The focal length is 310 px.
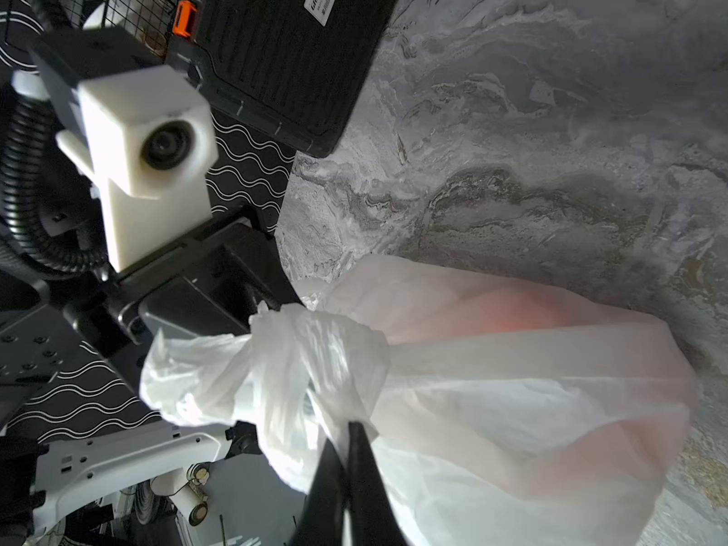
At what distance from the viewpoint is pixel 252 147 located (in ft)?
2.14

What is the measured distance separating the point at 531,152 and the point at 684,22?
0.476 ft

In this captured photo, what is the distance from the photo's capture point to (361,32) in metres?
0.49

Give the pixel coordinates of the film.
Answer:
[517, 312]

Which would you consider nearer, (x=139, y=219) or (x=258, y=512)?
(x=139, y=219)

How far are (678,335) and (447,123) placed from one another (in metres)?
0.33

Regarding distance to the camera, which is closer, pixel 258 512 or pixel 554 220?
pixel 554 220

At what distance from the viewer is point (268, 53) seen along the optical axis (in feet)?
1.37

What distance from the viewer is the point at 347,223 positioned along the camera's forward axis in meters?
0.53

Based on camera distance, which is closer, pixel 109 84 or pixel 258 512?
pixel 109 84

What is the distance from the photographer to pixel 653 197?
0.28 m

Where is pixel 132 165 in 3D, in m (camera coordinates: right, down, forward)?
(-0.077, -0.033, 0.097)

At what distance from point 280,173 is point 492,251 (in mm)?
531

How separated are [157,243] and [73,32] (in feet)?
0.25

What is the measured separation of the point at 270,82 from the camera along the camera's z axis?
438mm

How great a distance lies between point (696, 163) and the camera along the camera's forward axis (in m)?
0.27

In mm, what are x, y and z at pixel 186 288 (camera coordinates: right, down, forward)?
(-84, 7, 140)

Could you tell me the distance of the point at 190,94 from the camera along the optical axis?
0.339 feet

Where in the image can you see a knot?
(319, 350)
